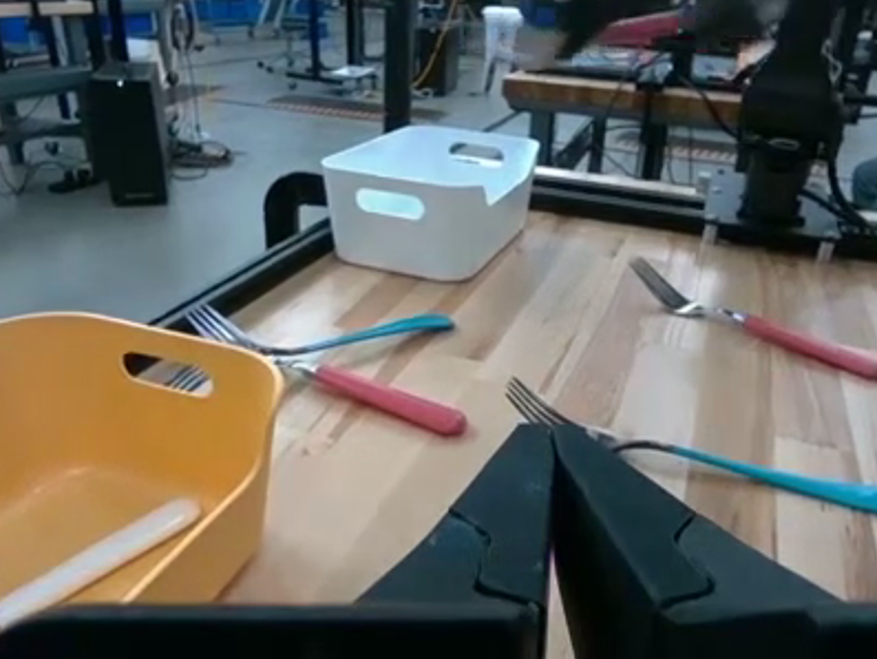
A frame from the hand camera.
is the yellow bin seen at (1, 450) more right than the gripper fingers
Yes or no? no
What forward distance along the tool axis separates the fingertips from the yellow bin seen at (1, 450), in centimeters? 17.4
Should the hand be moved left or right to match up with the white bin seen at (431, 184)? left
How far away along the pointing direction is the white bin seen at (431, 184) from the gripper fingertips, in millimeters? 438
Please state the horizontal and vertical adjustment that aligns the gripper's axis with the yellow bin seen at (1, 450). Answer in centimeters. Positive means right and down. [-22.2, 9.6]
